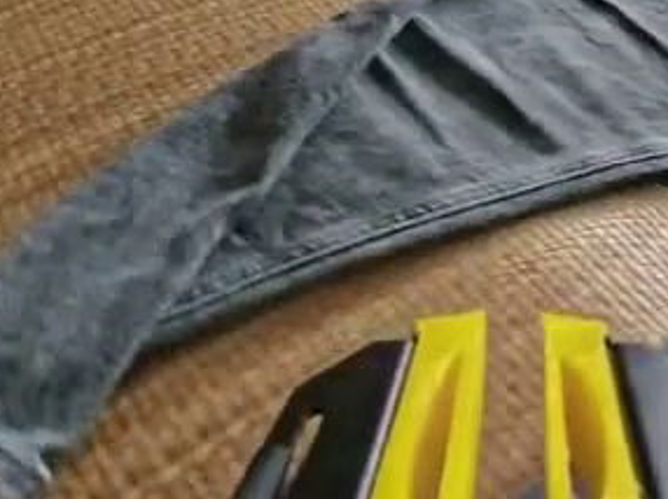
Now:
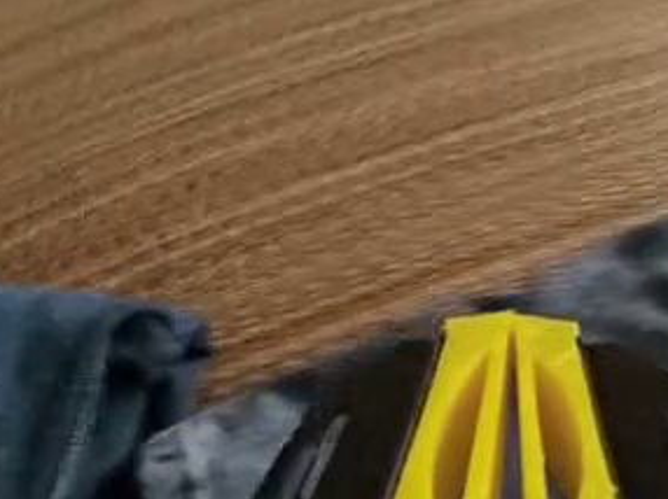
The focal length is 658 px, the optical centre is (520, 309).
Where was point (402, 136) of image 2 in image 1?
out of view
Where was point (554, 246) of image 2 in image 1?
[87, 52]
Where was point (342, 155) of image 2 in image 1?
out of view
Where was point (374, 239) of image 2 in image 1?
out of view
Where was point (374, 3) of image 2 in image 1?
out of view
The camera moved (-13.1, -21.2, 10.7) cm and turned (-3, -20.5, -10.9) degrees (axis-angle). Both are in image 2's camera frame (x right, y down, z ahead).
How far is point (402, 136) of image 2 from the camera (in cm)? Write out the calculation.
In image 1: out of view, so can't triangulate
Estimated depth ≈ 38.3 cm
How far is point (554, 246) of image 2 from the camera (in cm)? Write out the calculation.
In image 1: (87, 52)
Lens distortion: too large to triangulate
Estimated depth ≈ 34.8 cm
